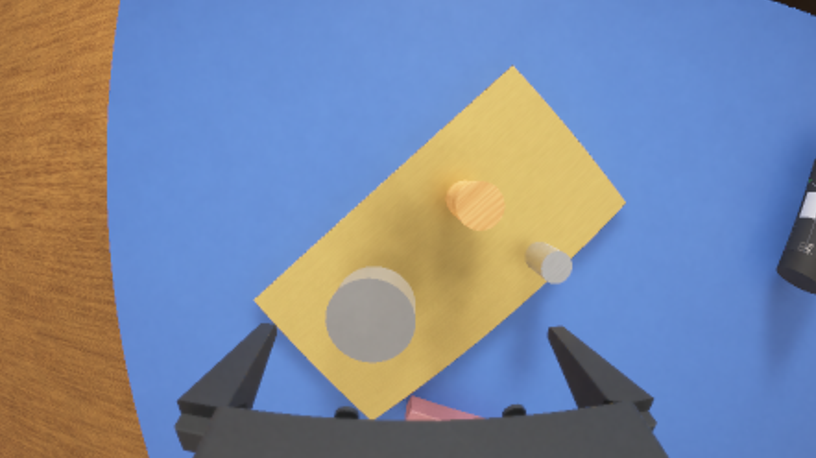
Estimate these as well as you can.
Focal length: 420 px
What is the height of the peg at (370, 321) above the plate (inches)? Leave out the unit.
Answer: 1
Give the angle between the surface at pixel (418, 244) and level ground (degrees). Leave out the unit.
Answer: 0
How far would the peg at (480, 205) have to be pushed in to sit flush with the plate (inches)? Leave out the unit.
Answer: 2
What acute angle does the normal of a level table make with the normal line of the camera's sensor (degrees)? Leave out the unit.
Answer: 7
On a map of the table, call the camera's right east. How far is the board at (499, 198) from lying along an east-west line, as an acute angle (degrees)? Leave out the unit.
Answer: 42
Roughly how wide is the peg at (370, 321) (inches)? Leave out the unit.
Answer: 2
